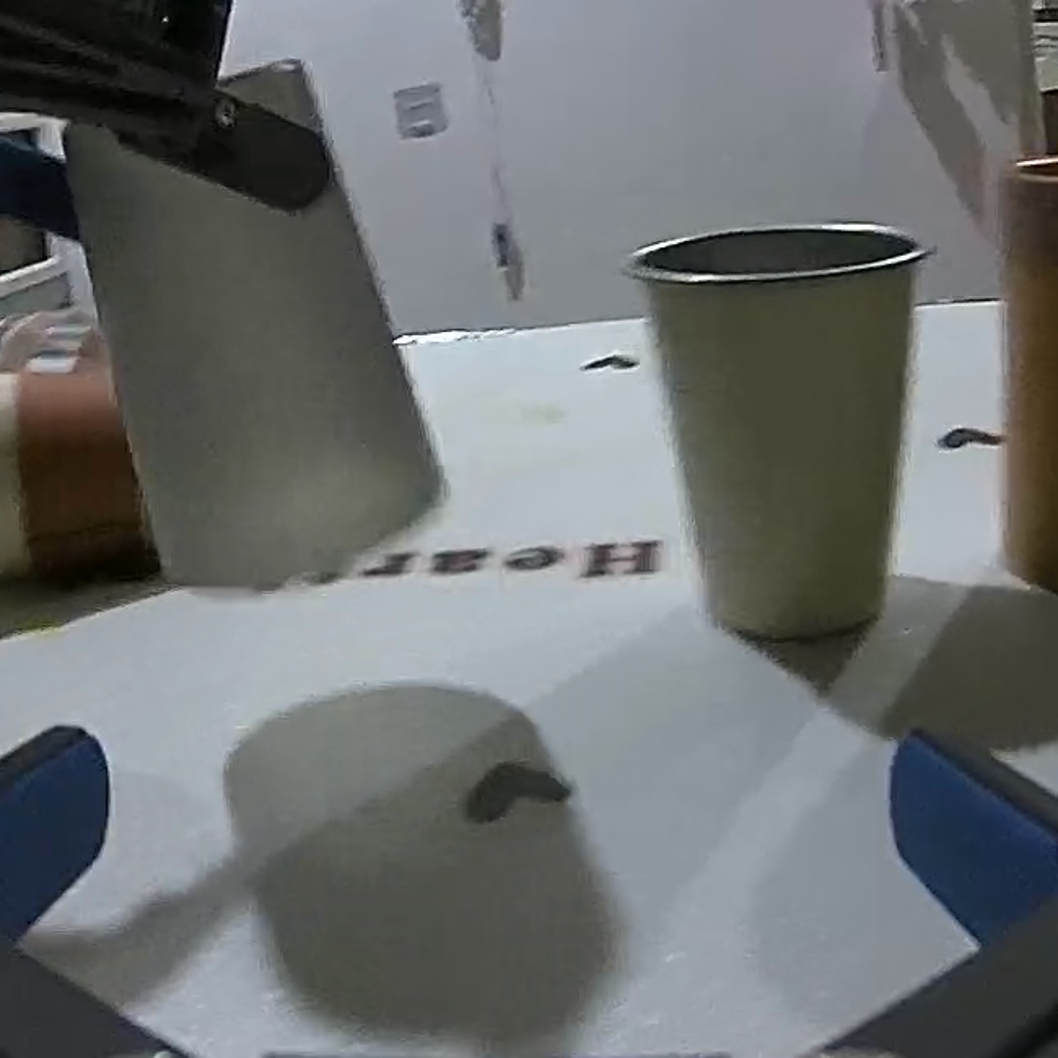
<question>If you scanned the image starting at its left edge, which would you reach last, the brown-banded cup @ column 43, row 485 or the upright grey cup @ column 786, row 428?</question>
<answer>the upright grey cup</answer>
<question>If the two objects switched spots, which would shift right in the camera's view, the upright grey cup @ column 786, row 428 or the brown-banded cup @ column 43, row 485?</question>
<answer>the brown-banded cup</answer>
